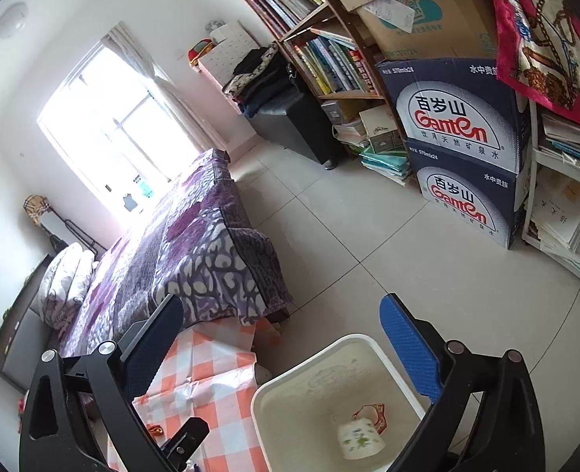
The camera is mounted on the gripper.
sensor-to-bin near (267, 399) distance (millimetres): 335
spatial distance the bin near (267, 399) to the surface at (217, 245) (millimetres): 369
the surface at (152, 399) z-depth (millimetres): 413
